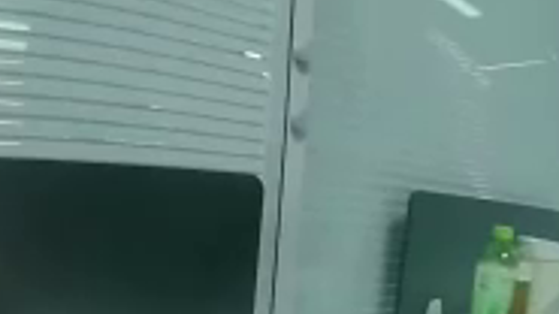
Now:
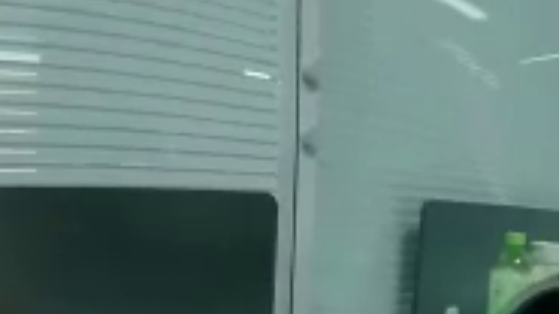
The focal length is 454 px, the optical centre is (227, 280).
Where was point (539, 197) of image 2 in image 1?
[526, 193]
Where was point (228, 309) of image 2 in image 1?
[209, 295]
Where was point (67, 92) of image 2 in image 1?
[53, 65]
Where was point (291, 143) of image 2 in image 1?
[279, 126]
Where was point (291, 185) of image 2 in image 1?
[278, 169]
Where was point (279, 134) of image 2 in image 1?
[268, 116]
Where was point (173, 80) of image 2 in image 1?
[163, 57]
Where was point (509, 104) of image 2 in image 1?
[500, 101]
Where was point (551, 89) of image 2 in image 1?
[543, 88]
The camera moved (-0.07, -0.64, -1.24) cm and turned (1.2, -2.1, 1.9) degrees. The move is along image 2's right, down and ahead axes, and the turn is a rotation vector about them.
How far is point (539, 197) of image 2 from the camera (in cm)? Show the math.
Same point in image 1: (526, 193)
Lens distortion: too large to triangulate
Depth by eye ≈ 100.9 cm
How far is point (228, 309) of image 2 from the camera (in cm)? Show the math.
Same point in image 1: (209, 295)
Lens distortion: small
Without the rotation = (209, 295) rotated by (-1.2, 2.1, -1.9) degrees = (226, 305)
Disparity in y = 305 - 309 = -4 px, too small to triangulate
Depth by eye ≈ 57.3 cm
